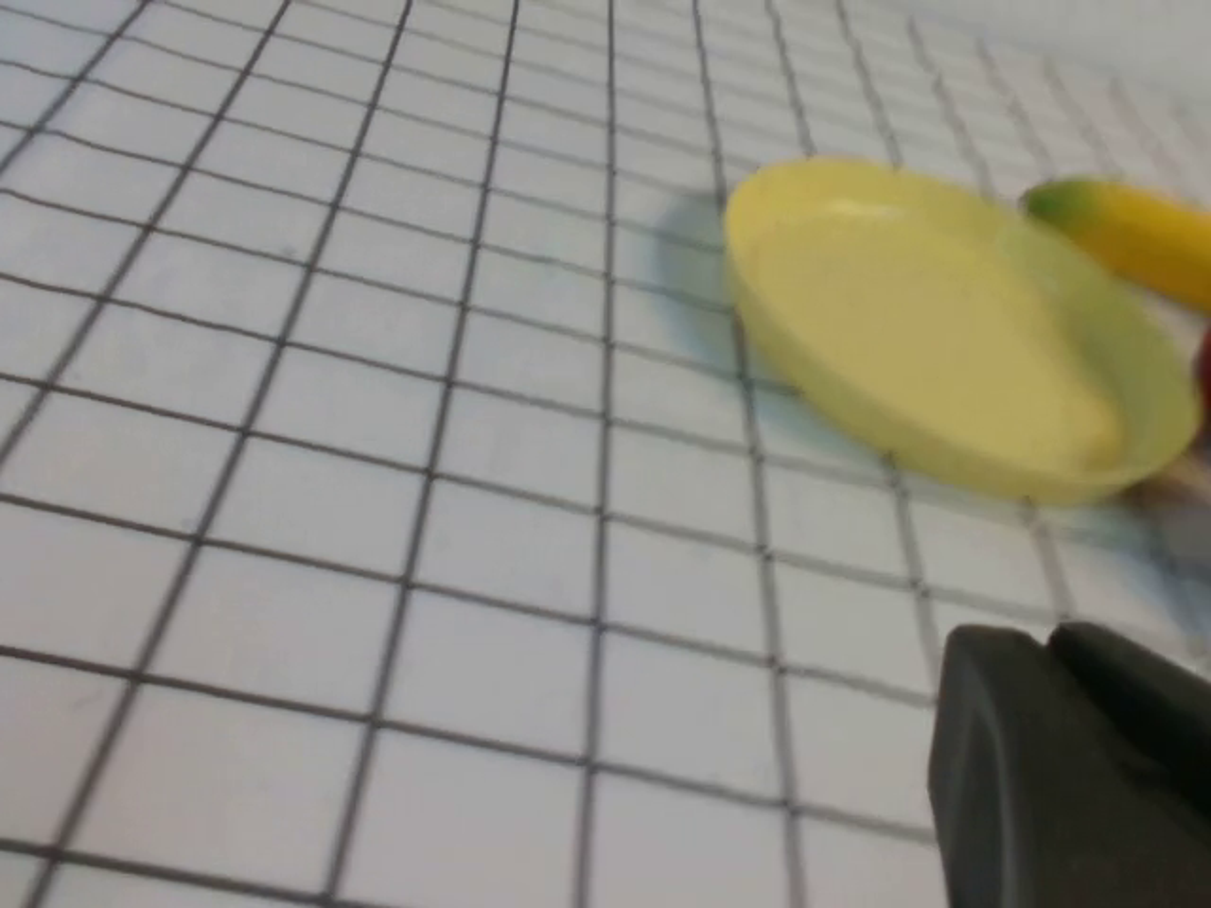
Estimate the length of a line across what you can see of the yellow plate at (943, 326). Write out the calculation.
Physical span ~ 17.7 cm
Edges: (726, 227), (1185, 446)
Apparent span = sqrt((1185 - 726)**2 + (446 - 227)**2) = 509 px
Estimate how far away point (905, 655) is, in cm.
31.1
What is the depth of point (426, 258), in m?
0.381
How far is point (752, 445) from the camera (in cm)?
35.8
